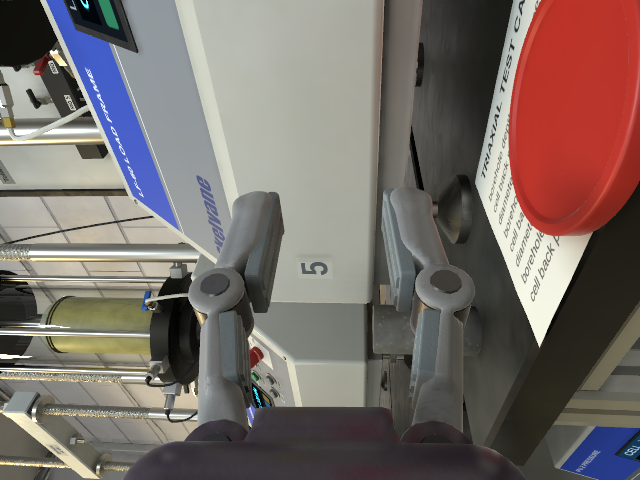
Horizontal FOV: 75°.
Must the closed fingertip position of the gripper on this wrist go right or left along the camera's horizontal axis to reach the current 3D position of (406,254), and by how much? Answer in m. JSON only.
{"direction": "right", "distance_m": 0.018}

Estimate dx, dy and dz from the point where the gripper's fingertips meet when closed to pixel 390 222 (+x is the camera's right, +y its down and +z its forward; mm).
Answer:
(16, -3, -8)

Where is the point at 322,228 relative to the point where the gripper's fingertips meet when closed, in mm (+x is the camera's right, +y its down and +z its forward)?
(-1, -6, 184)

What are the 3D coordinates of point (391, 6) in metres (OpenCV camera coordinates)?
(0.037, -0.120, 0.216)

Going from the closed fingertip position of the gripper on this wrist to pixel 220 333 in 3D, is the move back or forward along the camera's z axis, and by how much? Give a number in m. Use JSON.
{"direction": "back", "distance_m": 0.033}

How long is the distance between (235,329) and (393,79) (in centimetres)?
19.9

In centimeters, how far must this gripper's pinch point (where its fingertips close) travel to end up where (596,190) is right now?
9.1

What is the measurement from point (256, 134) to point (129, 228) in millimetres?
1356

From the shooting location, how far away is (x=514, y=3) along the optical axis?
23.7cm

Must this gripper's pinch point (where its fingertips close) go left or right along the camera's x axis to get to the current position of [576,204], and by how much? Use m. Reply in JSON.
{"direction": "right", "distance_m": 0.091}

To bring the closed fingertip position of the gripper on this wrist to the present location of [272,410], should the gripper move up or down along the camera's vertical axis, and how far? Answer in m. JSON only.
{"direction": "down", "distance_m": 0.029}

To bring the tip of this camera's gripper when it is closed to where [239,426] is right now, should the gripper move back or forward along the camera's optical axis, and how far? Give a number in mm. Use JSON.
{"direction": "back", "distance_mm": 48}

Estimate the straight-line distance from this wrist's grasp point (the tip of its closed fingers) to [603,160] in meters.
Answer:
0.094

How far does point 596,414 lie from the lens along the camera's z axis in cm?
28.8

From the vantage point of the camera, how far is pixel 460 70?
36.3 centimetres

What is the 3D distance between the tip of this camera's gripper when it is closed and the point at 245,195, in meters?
0.027

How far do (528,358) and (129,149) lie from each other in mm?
370

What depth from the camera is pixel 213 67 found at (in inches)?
9.09

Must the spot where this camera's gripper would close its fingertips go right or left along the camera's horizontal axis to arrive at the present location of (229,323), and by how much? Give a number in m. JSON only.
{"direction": "left", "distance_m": 0.022}

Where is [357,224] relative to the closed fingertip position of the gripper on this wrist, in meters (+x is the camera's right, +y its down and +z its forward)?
(0.024, -0.009, 0.179)
